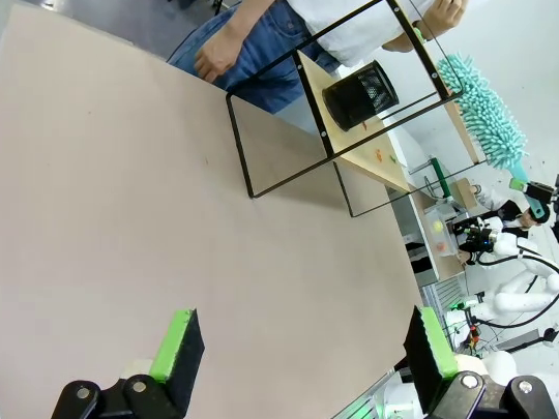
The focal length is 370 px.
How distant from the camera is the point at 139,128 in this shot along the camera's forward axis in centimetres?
47.6

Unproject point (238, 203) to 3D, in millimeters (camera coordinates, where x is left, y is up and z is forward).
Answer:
(66, 10, 594)

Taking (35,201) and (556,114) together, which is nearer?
(35,201)

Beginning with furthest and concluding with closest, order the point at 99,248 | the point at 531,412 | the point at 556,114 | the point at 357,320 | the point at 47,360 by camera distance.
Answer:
the point at 556,114 → the point at 357,320 → the point at 99,248 → the point at 47,360 → the point at 531,412

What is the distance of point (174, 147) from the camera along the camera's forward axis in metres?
0.521

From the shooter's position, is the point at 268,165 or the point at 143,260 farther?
the point at 268,165

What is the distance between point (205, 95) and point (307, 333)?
1.487ft

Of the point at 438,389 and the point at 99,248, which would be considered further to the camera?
the point at 99,248

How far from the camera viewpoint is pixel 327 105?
57.6 centimetres

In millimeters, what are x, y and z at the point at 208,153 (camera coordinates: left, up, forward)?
(113, 89, 583)

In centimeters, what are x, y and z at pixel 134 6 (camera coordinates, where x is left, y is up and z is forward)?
(74.0, 102.9, 160.6)

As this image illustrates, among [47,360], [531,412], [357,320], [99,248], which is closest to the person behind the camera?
[531,412]

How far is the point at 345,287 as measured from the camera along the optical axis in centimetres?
79.9

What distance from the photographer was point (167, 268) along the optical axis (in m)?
0.423

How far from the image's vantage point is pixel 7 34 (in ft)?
1.103

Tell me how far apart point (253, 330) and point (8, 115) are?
412mm

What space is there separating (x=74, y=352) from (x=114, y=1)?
5.783 ft

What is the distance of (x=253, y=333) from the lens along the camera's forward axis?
1.635 feet

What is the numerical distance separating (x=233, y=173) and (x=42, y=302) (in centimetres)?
39.0

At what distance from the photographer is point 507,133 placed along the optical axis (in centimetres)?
64.9

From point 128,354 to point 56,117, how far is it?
273mm

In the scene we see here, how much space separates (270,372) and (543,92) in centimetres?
457.5

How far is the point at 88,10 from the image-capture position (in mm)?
1317
